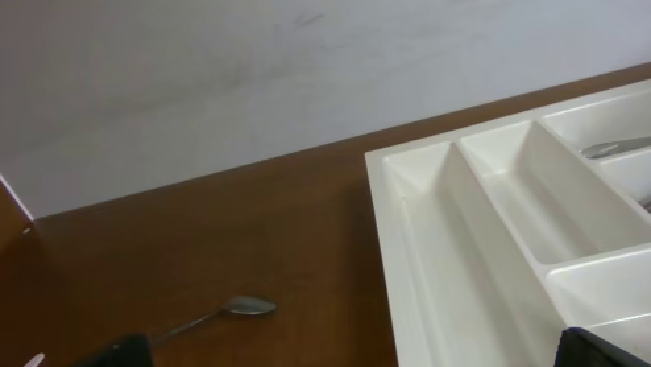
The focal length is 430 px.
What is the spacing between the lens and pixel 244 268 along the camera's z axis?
1.379ft

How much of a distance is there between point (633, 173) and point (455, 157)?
0.491 ft

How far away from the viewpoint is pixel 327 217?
1.490ft

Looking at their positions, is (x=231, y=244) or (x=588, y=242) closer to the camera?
(x=588, y=242)

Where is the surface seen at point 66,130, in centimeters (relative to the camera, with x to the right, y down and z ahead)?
(-36.2, -7.4, 62.8)

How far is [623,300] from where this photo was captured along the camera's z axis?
0.808 feet

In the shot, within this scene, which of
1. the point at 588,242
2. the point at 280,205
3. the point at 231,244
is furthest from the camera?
the point at 280,205

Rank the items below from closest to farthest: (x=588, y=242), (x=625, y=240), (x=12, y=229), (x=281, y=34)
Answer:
(x=625, y=240), (x=588, y=242), (x=281, y=34), (x=12, y=229)

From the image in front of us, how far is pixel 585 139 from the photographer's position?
41.2cm

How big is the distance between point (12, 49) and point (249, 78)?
30.2 centimetres

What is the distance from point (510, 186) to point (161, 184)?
1.629ft

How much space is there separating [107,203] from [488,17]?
0.599 metres

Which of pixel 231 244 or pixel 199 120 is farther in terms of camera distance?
pixel 199 120

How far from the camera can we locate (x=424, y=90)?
582 mm

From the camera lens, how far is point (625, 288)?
0.798ft

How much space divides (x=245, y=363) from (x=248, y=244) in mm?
155

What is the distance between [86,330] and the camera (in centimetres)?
40.9

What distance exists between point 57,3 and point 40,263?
32.2cm

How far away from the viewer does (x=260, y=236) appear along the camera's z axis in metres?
0.459

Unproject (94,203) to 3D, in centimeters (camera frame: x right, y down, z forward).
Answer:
(-35.4, 3.2, 68.2)

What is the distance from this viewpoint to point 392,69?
22.44 inches

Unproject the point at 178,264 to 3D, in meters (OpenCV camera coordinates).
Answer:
(-0.154, 0.086, 0.461)

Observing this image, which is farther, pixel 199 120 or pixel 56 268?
pixel 199 120
